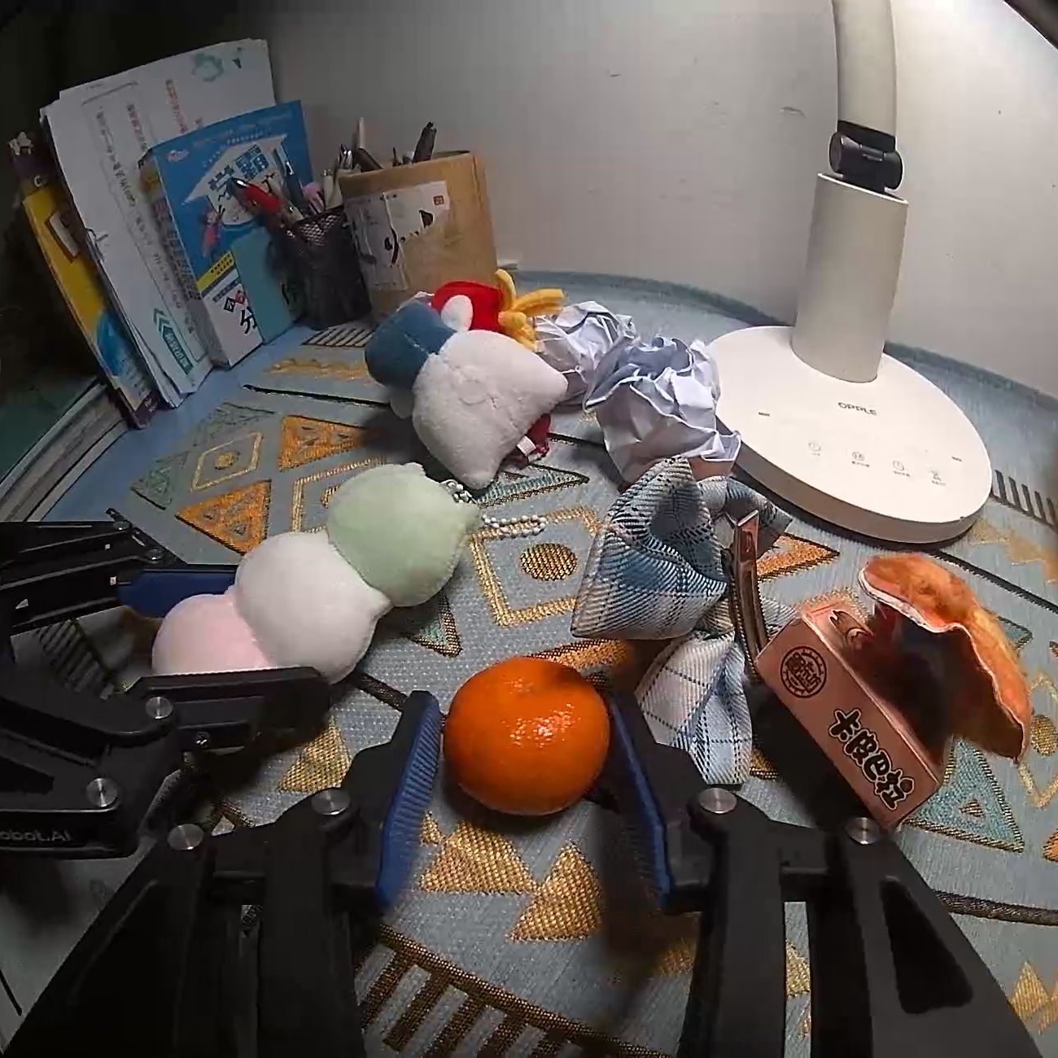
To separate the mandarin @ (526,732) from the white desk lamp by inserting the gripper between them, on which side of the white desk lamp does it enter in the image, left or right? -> Left.
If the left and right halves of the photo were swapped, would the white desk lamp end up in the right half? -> No.
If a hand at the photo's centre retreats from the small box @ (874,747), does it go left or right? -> Left.
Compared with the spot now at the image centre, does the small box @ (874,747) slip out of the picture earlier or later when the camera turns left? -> Earlier.
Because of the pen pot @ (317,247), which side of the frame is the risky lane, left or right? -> Left.
